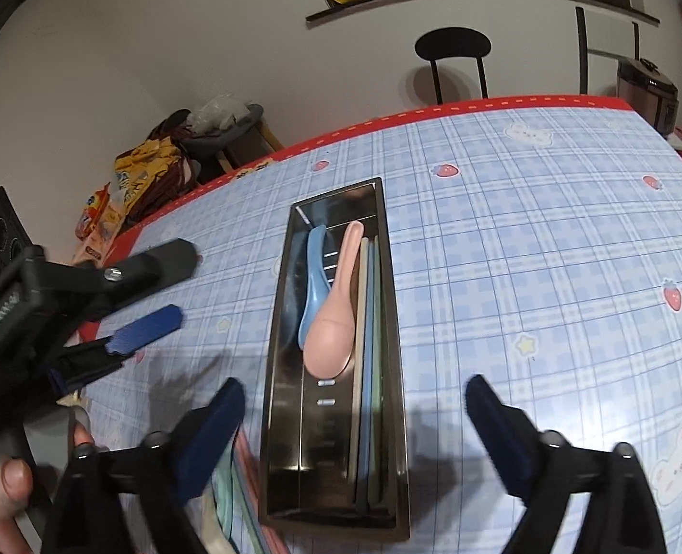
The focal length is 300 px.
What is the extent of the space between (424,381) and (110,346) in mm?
211

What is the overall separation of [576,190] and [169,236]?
621 millimetres

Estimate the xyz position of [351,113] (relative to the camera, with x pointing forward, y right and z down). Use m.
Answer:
(1.075, 0.037, -0.667)

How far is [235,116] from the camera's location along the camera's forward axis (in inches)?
34.23

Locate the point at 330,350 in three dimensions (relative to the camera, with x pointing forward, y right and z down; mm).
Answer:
(209, -8, 53)

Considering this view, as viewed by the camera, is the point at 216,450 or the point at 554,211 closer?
the point at 216,450

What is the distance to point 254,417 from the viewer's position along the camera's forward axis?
22.3 cm

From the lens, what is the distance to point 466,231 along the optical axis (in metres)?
0.24

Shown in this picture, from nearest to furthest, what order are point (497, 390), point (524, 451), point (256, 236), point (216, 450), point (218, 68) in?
point (524, 451)
point (216, 450)
point (497, 390)
point (256, 236)
point (218, 68)

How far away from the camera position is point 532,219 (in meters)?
0.22

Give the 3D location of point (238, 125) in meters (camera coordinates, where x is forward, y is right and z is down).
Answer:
(0.896, -0.362, -0.535)

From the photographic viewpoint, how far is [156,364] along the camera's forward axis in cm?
31.1

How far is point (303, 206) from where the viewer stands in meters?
0.29

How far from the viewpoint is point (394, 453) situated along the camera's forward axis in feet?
0.44

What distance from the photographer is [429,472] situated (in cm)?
15.3

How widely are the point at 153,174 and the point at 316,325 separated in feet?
2.77

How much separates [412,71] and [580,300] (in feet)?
3.57

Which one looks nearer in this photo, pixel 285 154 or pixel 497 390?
pixel 497 390

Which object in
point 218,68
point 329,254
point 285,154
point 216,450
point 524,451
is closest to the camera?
point 524,451

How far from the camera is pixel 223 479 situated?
192 millimetres

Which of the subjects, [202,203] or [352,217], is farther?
[202,203]

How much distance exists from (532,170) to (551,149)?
0.06 meters

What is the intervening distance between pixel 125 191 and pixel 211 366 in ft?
2.74
